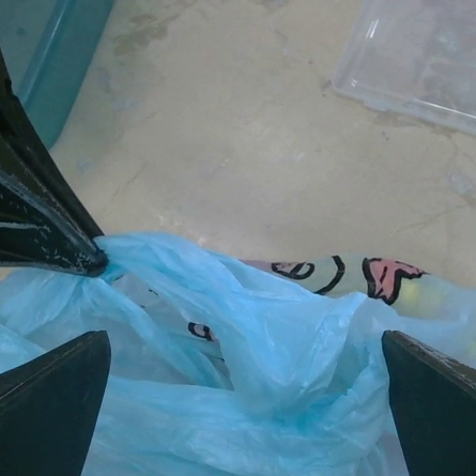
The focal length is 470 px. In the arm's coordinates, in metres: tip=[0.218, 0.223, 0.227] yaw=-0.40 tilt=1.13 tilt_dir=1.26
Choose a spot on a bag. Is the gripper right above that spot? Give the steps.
Bag: pixel (245, 427)
Where the gripper would land: (250, 349)
Error right in the picture ~ -0.003 m
Error up in the picture ~ -0.025 m
Picture right, in the arm's axes = (cos(yaw), sin(yaw)) = (cos(-0.40), sin(-0.40)) = (0.921, -0.389)
Picture up, in the arm's axes = (-sin(yaw), cos(yaw)) = (0.389, 0.921)
Move = error right * picture right + error up * picture up = -0.003 * (0.921, -0.389) + (-0.025) * (0.389, 0.921) = (-0.012, -0.022) m
Target = tip + move = (0.218, 0.223) + (-0.012, -0.022) = (0.206, 0.201) m
Distance to move = sqrt((-0.012)**2 + (-0.022)**2) = 0.025 m
Lined up (within 0.02 m)? 0.025 >= 0.02, so no
